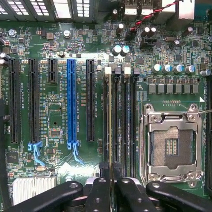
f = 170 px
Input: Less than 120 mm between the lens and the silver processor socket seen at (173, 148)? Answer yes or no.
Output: no
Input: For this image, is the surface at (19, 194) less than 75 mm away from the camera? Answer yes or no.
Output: no
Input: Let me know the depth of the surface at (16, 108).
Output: 186 mm from the camera.
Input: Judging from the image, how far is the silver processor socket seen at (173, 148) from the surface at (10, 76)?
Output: Approximately 202 mm.
